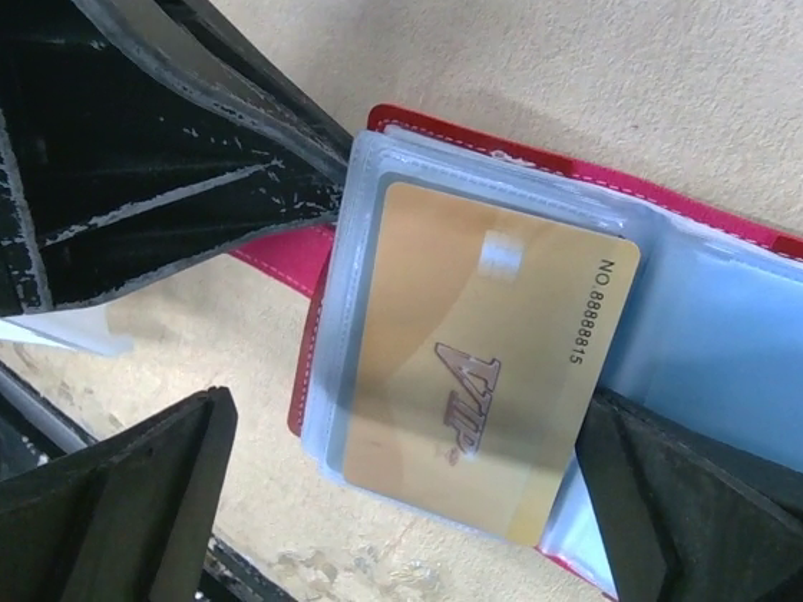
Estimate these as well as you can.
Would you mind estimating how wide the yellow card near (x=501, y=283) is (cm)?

Looks like 5.3 centimeters.

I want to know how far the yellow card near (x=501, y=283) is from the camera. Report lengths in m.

Close to 0.134 meters.

